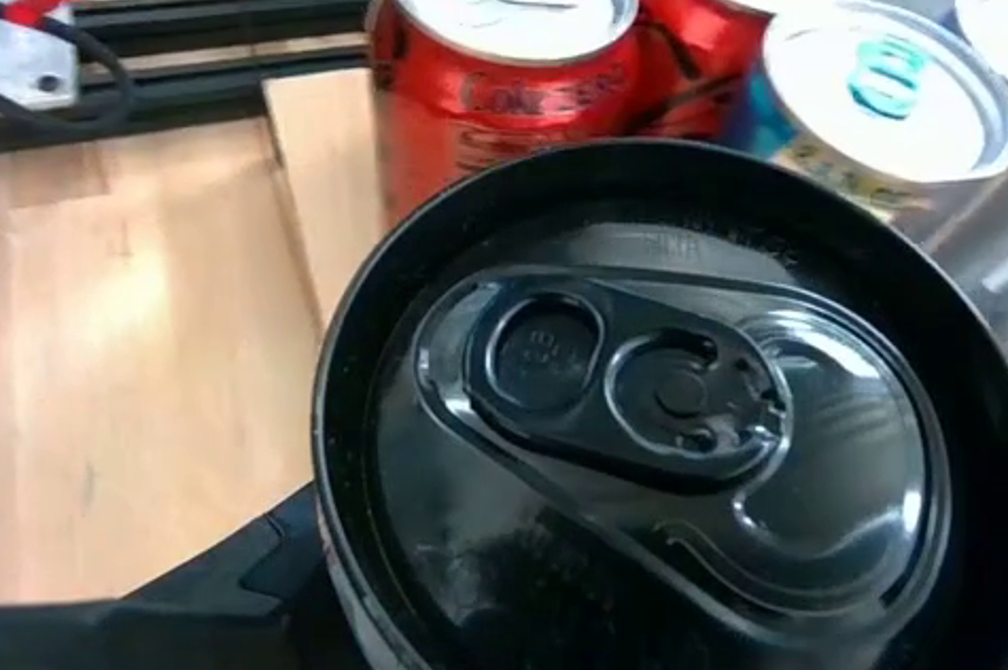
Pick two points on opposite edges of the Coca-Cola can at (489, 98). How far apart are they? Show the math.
Physical size ~ 5.9 cm
Opposite edges: (374, 98), (629, 98)
Size in pixels = 629 - 374 = 255 px
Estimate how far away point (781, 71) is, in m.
0.132
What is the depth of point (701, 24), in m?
0.163
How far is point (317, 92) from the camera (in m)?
0.294
